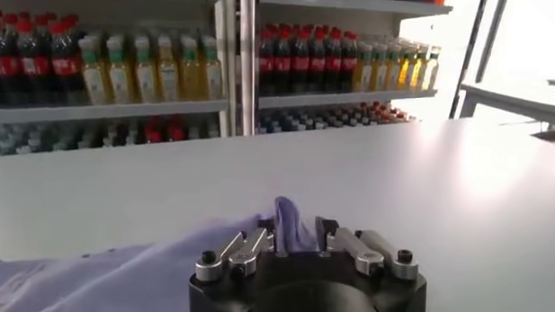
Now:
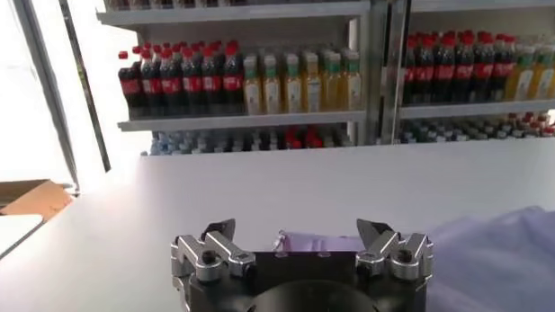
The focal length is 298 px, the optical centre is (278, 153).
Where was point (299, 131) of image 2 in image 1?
[163, 122]
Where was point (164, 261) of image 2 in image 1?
out of view
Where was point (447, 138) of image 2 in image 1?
[308, 127]
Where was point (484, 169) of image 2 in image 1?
[297, 159]
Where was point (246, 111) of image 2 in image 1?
[88, 100]
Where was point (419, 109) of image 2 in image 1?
[278, 98]
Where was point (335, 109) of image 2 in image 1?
[196, 98]
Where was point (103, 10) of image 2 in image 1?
out of view
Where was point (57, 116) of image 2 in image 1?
out of view
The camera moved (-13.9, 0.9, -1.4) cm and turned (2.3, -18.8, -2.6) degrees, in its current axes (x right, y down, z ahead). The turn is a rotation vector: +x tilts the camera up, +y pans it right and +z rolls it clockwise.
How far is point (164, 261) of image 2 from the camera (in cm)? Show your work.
Same point in image 1: out of view, so can't triangulate
Depth by eye: about 30.5 cm
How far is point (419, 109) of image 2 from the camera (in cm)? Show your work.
Same point in image 1: (278, 98)
Lens distortion: small
Corrected for the turn = (278, 98) rotated by (-2.3, 18.8, 2.6) degrees = (382, 110)
Shift in x = 382 - 419 = -37 px
Pixels from centre = 382 - 278 = 104 px
Depth = (focal length * move right - pixels from centre * move ahead) / shift = (298 * (-13.9) - 104 * (-1.4)) / (-37) = (-4142.2 - (-145.6)) / (-37) = -3996.6 / (-37) = 108.0 cm
